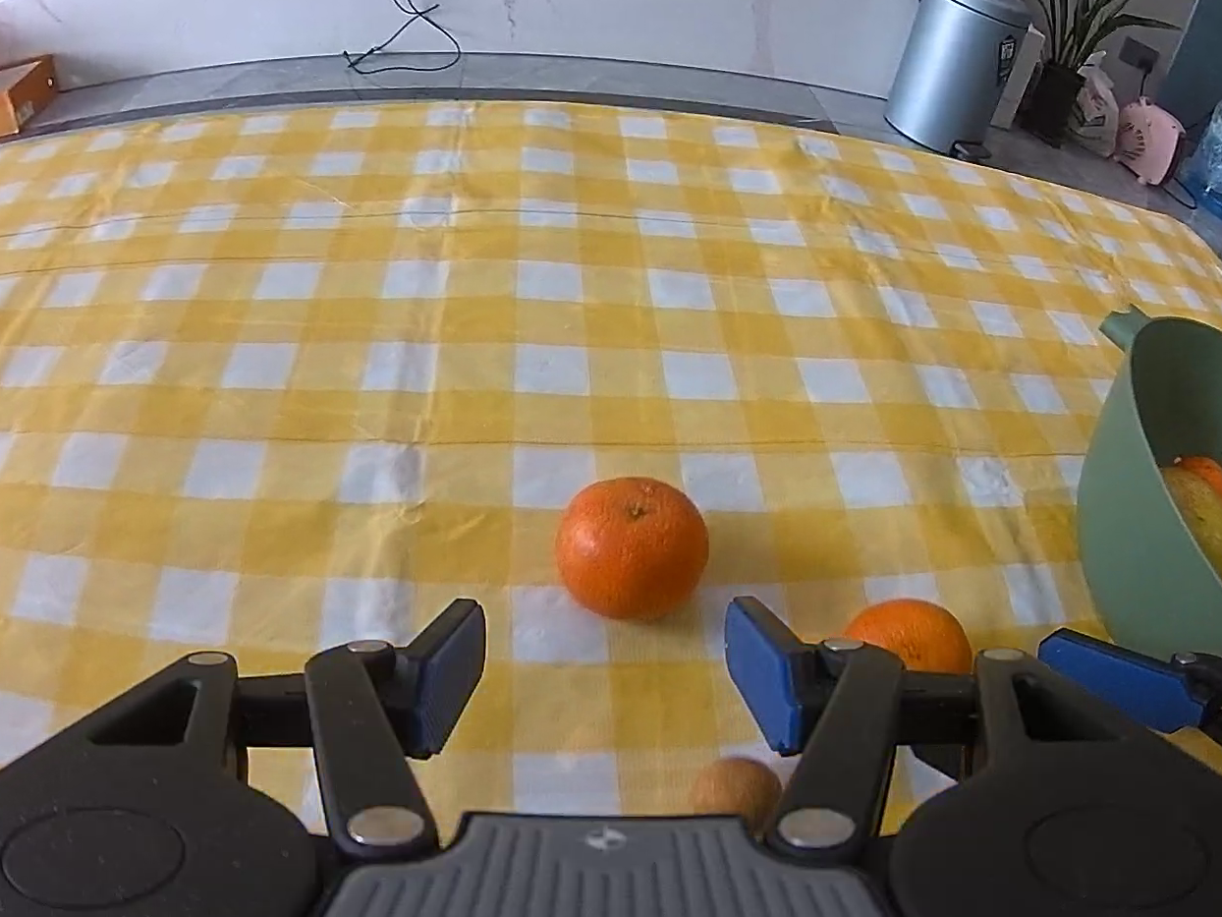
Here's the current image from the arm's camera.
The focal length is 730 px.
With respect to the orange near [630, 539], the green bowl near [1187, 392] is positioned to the right in the frame.
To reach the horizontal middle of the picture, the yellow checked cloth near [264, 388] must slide right.
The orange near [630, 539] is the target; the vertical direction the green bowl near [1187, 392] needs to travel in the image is down.
